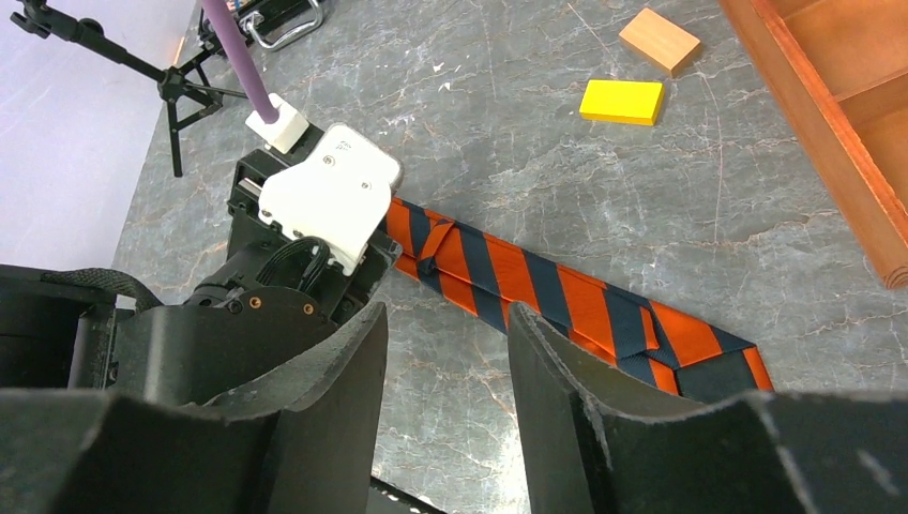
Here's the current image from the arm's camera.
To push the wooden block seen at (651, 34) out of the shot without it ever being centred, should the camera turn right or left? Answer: left
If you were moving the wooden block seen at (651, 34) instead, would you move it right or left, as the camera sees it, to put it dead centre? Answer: left
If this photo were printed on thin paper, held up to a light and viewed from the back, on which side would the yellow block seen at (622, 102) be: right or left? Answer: left
